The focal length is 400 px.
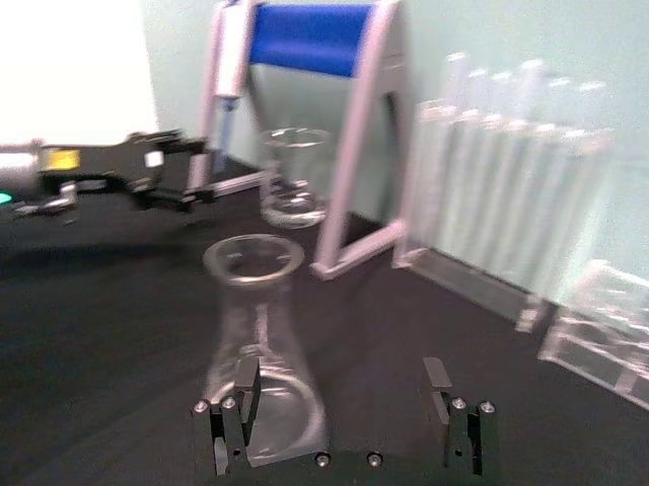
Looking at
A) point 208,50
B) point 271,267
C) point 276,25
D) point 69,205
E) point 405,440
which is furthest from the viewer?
point 208,50

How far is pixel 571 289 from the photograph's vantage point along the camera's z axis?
40.5 centimetres

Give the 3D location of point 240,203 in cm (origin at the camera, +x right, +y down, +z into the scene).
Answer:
(-12.4, -6.2, 61.3)

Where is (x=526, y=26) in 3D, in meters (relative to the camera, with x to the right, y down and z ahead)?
(0.186, -0.197, 0.360)

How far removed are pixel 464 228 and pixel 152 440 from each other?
1.240ft

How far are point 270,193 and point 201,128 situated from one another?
144 millimetres

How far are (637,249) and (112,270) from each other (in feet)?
1.700

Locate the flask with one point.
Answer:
[260,343]

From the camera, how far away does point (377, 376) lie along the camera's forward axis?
1.057ft

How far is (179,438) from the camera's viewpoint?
0.267 meters

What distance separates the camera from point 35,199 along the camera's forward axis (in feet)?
1.136

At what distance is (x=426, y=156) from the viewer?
1.348ft

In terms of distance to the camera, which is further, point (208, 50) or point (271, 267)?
point (208, 50)

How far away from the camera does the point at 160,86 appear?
936 millimetres

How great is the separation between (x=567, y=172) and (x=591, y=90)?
0.071 m

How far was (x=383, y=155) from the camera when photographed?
0.532 metres

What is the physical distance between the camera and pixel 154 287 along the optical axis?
1.353ft

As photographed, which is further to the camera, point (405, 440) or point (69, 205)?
point (69, 205)
